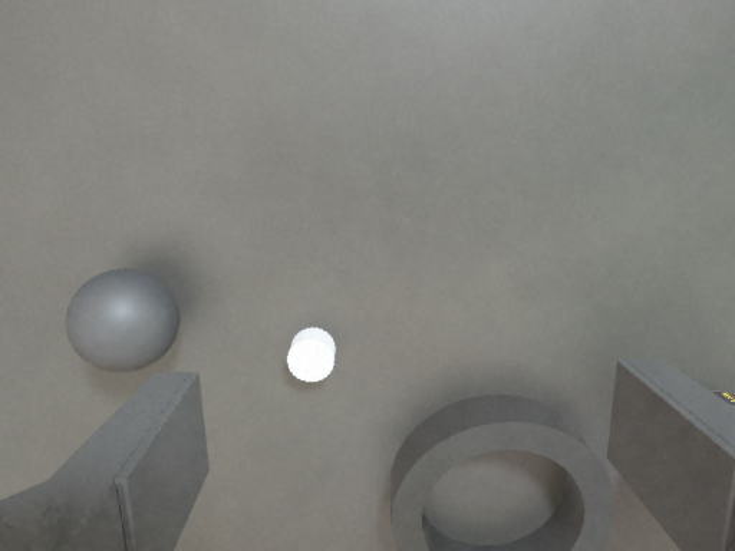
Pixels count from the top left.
- Depth of the ball at (122,320) from the viewer? Tell me briefly.
- It's about 196 mm away.
- Of point (75,303) and point (36,393), which one is farther from the camera? Tell me briefly.
- My answer is point (36,393).
- Which is the more distant of point (273,485) and the cap at (312,355)? Tell me briefly.
- Probably point (273,485).
- From this vantage point, how far off is point (381,30)? Tell me briefly.
- The depth is 205 mm.
- If I'm looking through this camera, how far away is point (111,369)? Tell me briefly.
- I'd estimate 205 mm.
- How far is point (36,393) to the cap at (312,355)? Tell me briefly.
- I'd say 137 mm.
- Give me the range from the camera to point (626,58). Tell me briefly.
- The depth is 209 mm.
